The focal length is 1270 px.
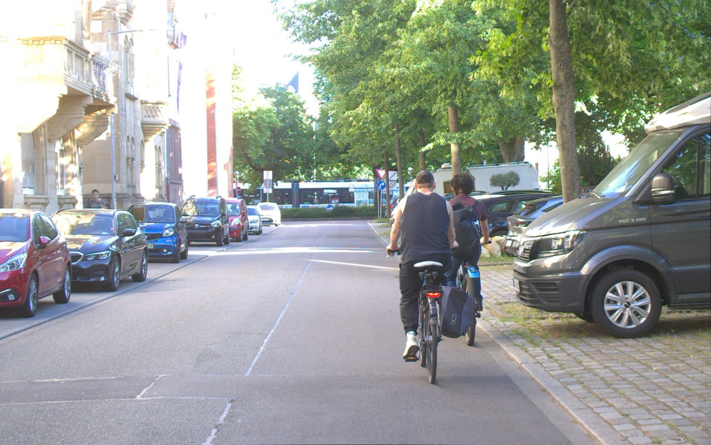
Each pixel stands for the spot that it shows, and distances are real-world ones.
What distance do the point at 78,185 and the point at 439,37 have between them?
13908mm

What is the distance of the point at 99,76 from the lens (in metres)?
32.6

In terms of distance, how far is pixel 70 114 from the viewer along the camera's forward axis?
32.8 metres

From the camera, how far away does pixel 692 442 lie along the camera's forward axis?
25.4 feet

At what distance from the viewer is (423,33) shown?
28.0 metres

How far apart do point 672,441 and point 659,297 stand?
507 centimetres

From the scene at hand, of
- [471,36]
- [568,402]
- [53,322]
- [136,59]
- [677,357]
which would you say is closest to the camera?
[568,402]

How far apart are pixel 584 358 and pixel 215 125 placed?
2732 inches

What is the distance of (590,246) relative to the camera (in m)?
12.8

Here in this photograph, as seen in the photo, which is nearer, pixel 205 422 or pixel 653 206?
pixel 205 422

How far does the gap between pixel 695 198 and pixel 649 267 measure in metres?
0.85

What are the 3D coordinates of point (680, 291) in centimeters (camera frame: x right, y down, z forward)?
(330, 73, 1280)

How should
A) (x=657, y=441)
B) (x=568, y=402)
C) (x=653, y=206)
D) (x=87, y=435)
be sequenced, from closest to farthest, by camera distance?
(x=657, y=441)
(x=87, y=435)
(x=568, y=402)
(x=653, y=206)

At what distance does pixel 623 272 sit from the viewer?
1314 centimetres

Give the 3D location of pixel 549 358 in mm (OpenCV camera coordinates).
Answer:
(1834, 1298, 11864)

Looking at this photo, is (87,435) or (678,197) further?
(678,197)

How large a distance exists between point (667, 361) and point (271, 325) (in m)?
5.69

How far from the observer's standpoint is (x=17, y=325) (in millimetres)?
16581

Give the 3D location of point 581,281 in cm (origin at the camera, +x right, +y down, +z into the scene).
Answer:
(229, 63, 1274)

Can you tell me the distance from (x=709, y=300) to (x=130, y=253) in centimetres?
1247

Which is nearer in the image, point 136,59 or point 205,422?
point 205,422

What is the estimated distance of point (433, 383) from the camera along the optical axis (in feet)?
35.0

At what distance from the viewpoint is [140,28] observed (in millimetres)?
46395
